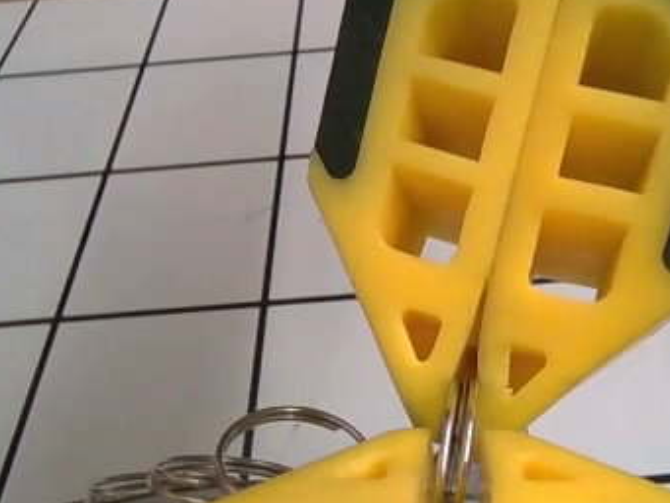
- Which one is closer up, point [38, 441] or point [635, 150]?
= point [635, 150]
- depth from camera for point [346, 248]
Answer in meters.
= 0.100
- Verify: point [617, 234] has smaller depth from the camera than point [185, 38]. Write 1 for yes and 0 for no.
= 1
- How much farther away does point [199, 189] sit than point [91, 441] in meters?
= 0.088
